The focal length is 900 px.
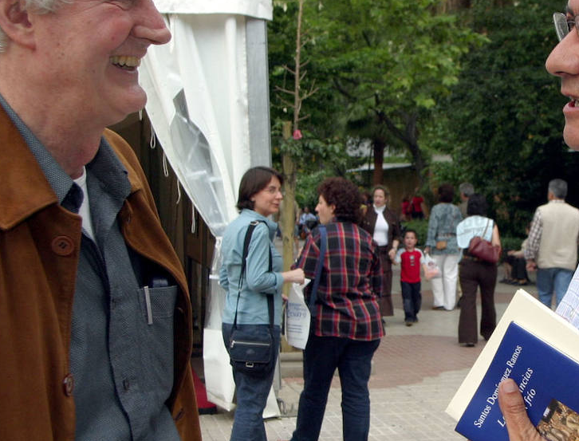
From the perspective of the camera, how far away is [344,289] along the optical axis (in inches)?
222

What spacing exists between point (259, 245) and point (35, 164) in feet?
12.7

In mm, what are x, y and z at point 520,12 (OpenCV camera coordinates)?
(4560, -4110, 17636)

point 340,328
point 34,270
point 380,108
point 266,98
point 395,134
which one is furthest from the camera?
point 395,134

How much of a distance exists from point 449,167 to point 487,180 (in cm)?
519

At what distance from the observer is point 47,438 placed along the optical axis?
1402 mm

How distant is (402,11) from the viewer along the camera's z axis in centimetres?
1216

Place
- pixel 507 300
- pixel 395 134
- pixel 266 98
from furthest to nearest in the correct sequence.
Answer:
pixel 395 134, pixel 507 300, pixel 266 98

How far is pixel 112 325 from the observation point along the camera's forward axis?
1.66 m

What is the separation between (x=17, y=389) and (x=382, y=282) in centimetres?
1079

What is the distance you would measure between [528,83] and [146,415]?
16751 millimetres

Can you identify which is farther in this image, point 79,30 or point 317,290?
point 317,290

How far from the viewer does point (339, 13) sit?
476 inches

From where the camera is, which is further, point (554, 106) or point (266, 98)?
point (554, 106)

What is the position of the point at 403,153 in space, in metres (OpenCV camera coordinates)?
(4.56, -2.66, 35.62)

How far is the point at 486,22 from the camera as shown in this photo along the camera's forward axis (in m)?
18.5

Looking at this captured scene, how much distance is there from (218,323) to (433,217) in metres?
5.72

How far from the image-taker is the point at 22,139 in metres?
1.53

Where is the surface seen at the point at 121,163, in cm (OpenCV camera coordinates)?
(-33, -11, 182)

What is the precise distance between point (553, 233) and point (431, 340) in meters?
2.12

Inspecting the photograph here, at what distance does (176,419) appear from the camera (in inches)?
73.8

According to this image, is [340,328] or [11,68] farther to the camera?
[340,328]

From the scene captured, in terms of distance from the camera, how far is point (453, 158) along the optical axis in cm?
2196
